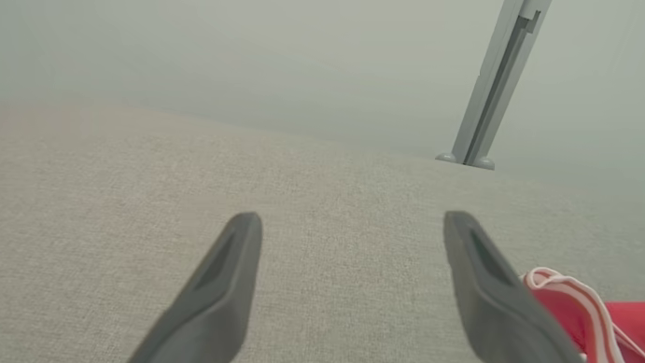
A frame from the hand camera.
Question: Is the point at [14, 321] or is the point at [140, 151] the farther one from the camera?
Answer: the point at [140, 151]

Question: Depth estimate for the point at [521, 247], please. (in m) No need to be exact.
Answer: 0.35 metres

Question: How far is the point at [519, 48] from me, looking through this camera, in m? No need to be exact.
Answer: 0.68 metres

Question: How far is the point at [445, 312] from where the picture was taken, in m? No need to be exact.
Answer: 0.28 metres

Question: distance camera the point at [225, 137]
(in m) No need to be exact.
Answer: 0.44 metres

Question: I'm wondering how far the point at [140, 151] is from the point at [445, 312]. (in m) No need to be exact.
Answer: 0.28 metres

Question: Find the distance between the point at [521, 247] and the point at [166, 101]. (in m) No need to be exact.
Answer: 0.60 metres

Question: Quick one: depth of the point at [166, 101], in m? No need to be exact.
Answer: 0.75 metres

